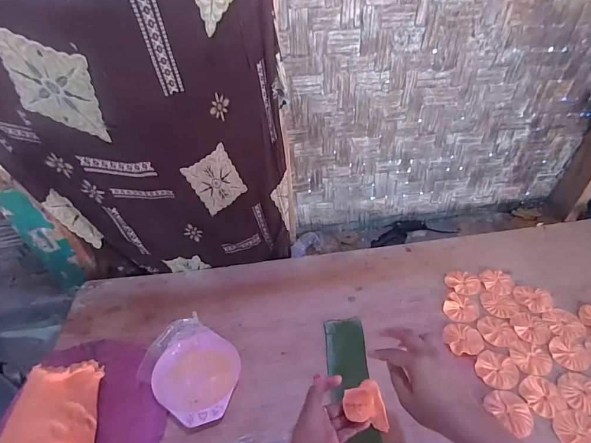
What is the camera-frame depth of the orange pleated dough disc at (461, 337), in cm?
70.2
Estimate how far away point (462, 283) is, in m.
0.798
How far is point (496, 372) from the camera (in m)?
0.653
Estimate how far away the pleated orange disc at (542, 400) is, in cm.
62.3
